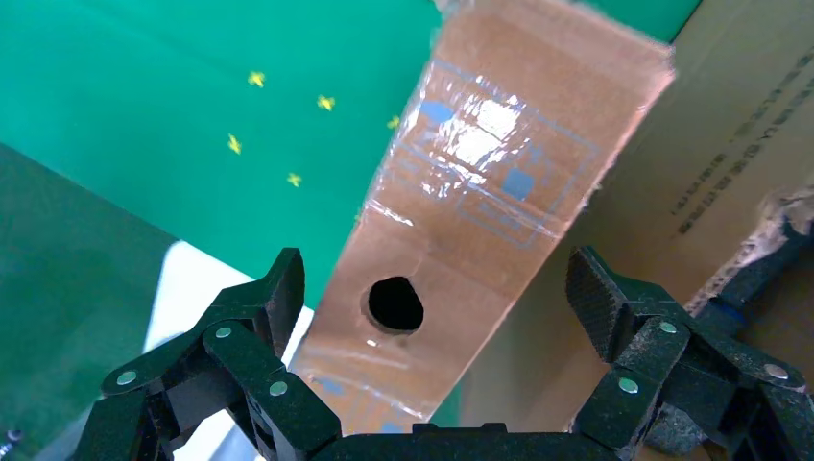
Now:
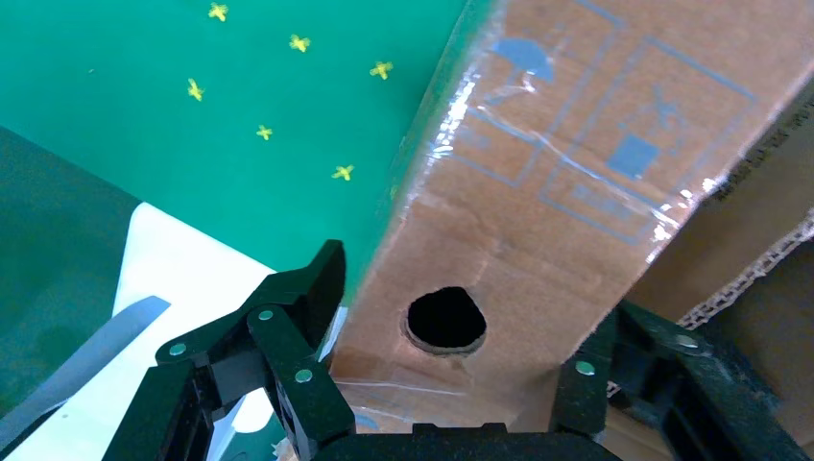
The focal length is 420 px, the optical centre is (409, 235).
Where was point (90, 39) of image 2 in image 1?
[147, 103]
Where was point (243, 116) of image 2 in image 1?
[275, 166]
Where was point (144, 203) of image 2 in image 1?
[180, 241]
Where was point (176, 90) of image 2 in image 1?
[217, 145]
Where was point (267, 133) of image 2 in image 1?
[296, 179]
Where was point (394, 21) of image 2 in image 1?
[406, 84]
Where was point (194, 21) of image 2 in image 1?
[235, 87]
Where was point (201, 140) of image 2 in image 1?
[236, 186]
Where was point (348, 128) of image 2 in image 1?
[367, 174]
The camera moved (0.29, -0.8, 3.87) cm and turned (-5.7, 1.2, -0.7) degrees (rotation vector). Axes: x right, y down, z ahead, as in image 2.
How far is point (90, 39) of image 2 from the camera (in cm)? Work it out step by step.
Match in image 1: (147, 103)
Lens distortion: small
With the camera's turn undone = (147, 103) rotated by (5.7, -1.2, 0.7) degrees = (126, 50)
Parallax in x = 126 − 90 = 36 px
Pixels from centre = 126 − 409 = -283 px
Depth = (focal length × move right − pixels from centre × move ahead) / parallax = (420 × 0.29 − (-283) × 3.87) / 36 = (121.8 − (-1095.21)) / 36 = 1217.01 / 36 = 33.8 cm
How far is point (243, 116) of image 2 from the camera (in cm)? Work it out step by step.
Match in image 1: (275, 166)
Lens distortion: small
With the camera's turn undone = (275, 166) rotated by (5.7, -1.2, 0.7) degrees = (263, 120)
Parallax in x = 263 − 243 = 20 px
Pixels from centre = 263 − 409 = -146 px
Depth = (focal length × move right − pixels from centre × move ahead) / parallax = (420 × 0.29 − (-146) × 3.87) / 20 = (121.8 − (-565.02)) / 20 = 686.82 / 20 = 34.3 cm
